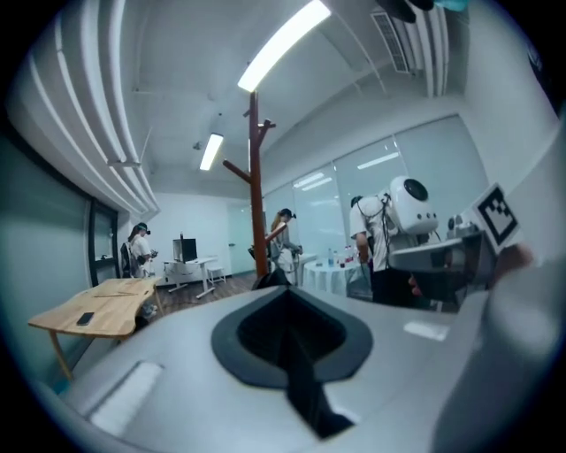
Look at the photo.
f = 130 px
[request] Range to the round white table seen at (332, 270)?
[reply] 1465 mm
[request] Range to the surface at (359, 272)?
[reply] 1467 mm
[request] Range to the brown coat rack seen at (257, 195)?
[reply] 369 mm
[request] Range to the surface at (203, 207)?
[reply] 3668 mm
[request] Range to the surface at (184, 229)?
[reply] 3220 mm
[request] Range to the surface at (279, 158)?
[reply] 3415 mm
